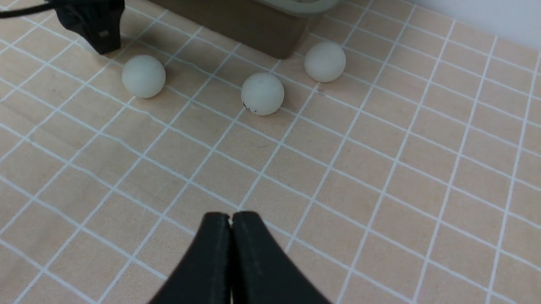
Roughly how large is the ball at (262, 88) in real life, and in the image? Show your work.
Real span ≈ 3.9 cm
Endpoints: (262, 73), (262, 116)
Span in the image = 116 - 73 = 43 px
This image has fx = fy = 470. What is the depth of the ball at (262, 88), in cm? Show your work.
Distance from the camera = focal length · real span / span in the image = 470 · 3.9 / 43 = 42.6 cm
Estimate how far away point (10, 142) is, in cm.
41.0
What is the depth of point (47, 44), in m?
0.491
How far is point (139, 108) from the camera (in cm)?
44.4
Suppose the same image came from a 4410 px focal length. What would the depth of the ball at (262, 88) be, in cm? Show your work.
Distance from the camera = focal length · real span / span in the image = 4410 · 3.9 / 43 = 400.0 cm
